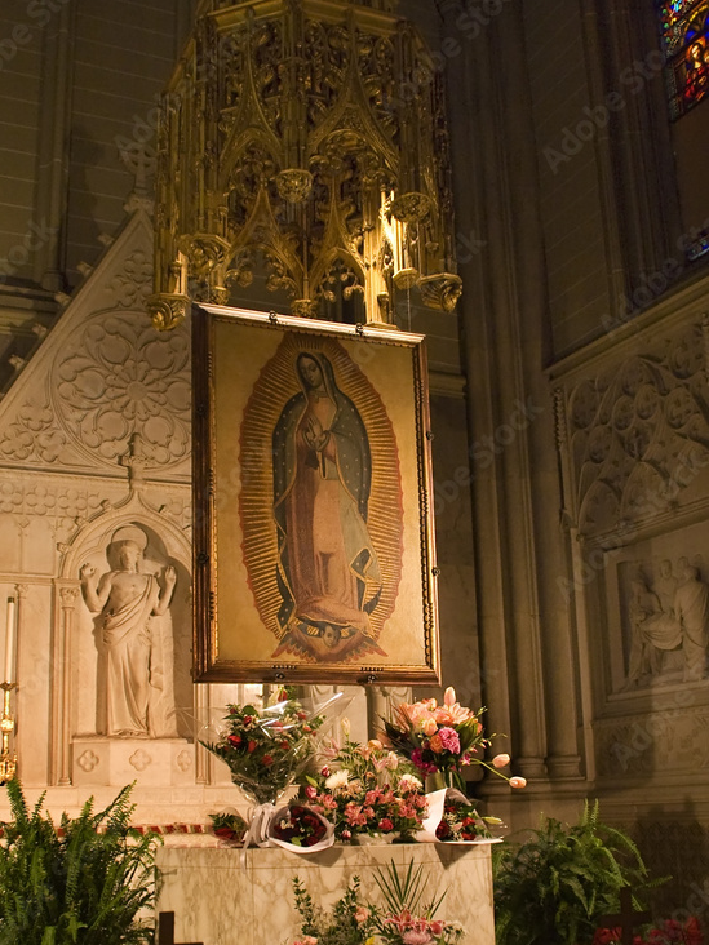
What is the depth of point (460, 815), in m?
5.457
